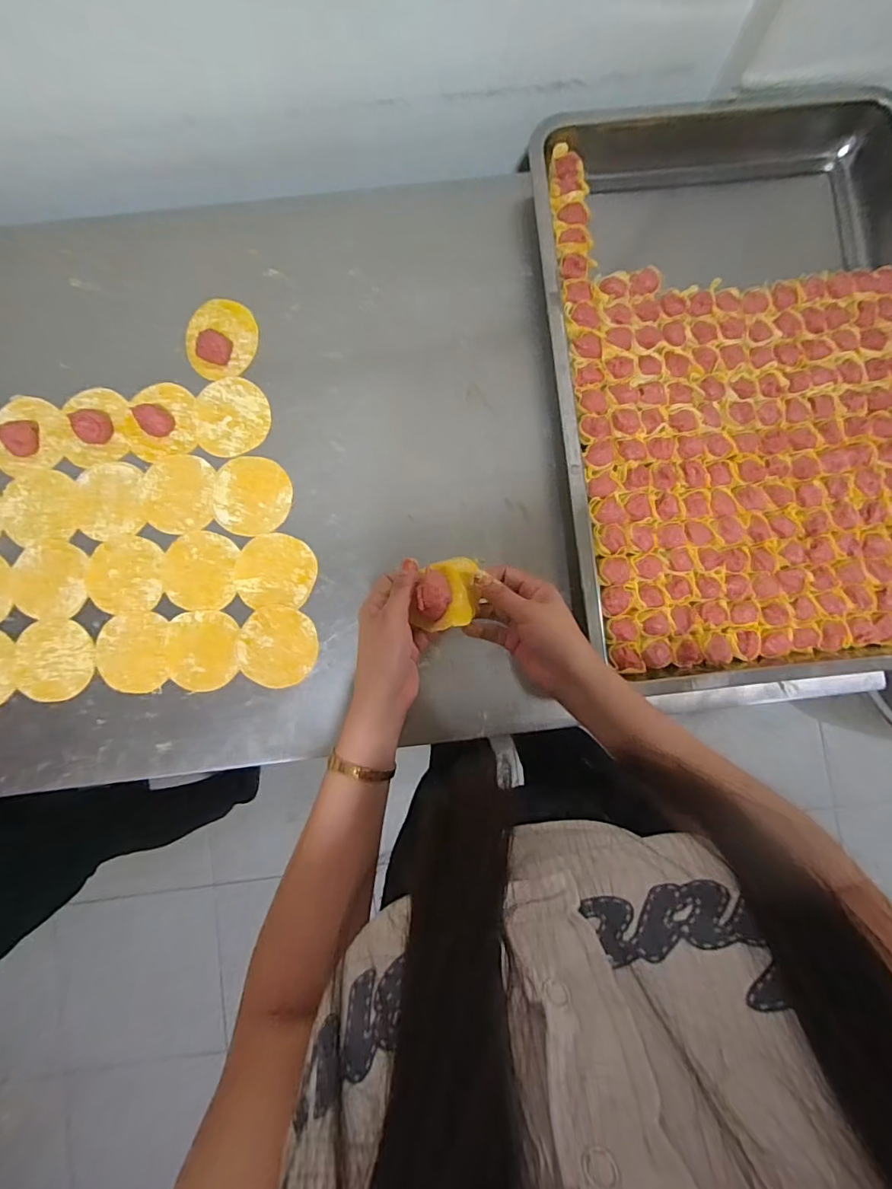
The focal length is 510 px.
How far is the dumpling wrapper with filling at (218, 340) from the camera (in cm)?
54.2
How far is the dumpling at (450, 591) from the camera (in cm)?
42.5
